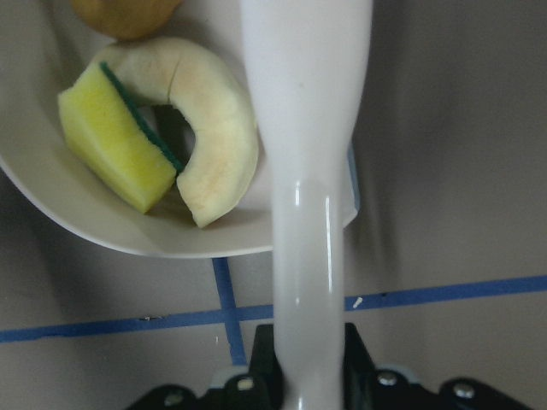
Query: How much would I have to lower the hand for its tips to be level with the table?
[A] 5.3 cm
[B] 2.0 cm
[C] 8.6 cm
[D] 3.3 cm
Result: [C] 8.6 cm
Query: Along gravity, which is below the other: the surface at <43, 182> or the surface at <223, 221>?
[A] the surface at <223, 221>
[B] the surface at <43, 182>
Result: [A] the surface at <223, 221>
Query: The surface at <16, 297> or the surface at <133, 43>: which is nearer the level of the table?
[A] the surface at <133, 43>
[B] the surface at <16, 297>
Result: [B] the surface at <16, 297>
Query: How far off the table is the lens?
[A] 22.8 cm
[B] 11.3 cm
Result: [A] 22.8 cm
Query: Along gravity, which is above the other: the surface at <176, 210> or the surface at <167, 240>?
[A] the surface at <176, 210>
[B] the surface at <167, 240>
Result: [B] the surface at <167, 240>
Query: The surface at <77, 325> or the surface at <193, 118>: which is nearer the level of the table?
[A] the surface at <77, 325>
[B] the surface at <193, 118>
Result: [A] the surface at <77, 325>
